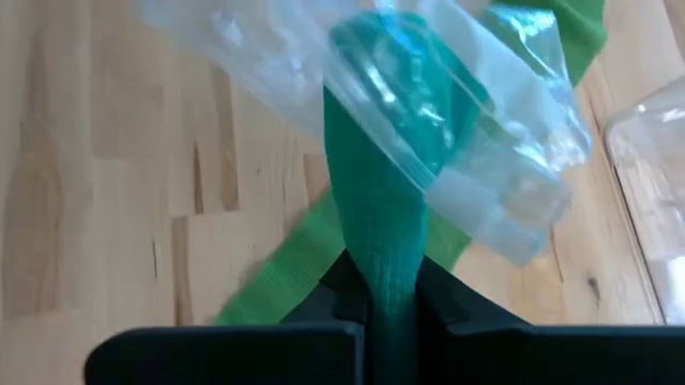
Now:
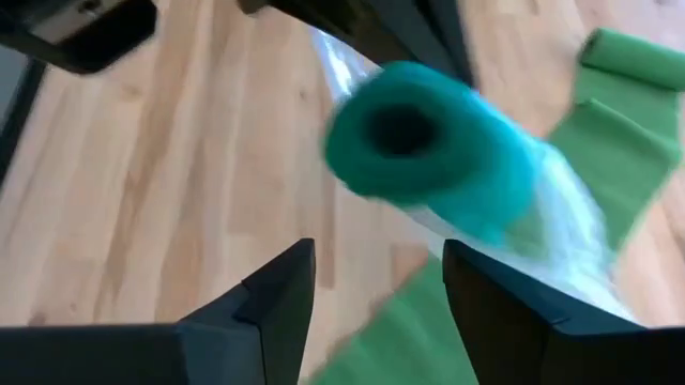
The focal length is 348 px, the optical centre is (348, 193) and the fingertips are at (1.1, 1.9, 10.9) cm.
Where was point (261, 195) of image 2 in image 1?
[133, 105]
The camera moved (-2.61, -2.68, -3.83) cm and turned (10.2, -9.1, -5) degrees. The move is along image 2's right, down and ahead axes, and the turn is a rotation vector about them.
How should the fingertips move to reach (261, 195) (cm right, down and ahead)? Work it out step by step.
In image 1: (133, 105)
Lens distortion: small
With the camera's turn undone = (133, 105) rotated by (-10.2, 9.1, 5) degrees = (213, 159)
Disparity in x = 213 − 261 = -48 px
Pixels from centre = 213 − 348 = -135 px
Depth = (focal length × move right − pixels from centre × move ahead) ÷ disparity = (348 × (-2.61) − (-135) × (-3.83)) ÷ (-48) = (-908.28 − 517.05) ÷ (-48) = -1425.33 ÷ (-48) = 29.7 cm
Right of the camera = (x − centre x) × depth ÷ focal length = (261 − 348) × 29.7 ÷ 348 = -7.4 cm
Down from the camera = (y − centre y) × depth ÷ focal length = (195 − 193) × 29.7 ÷ 348 = 0.2 cm
Offset = (right, down, depth) − fingertips = (-7.4, 0.2, 29.7) − (1.1, 1.9, 10.9) = (-8.5, -1.7, 18.8) cm
If I closed now, would that point be between the fingertips? no
